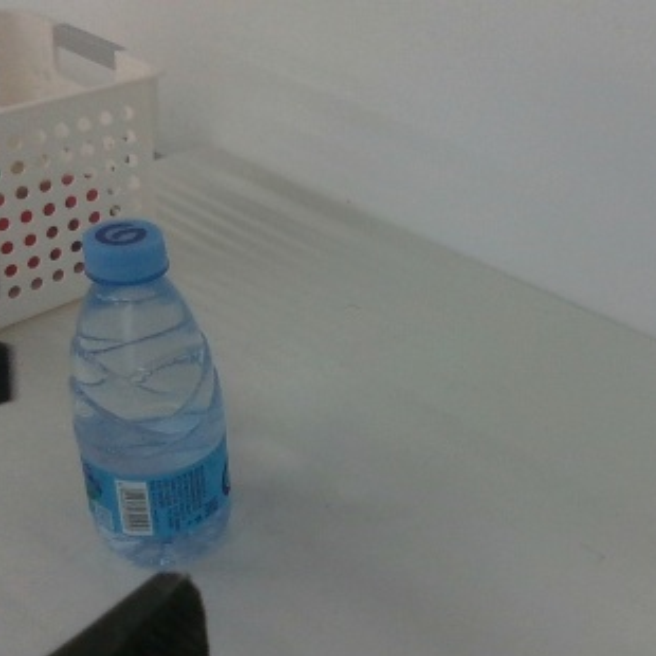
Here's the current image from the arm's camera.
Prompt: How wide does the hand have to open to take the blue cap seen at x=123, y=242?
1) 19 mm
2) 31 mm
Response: 2

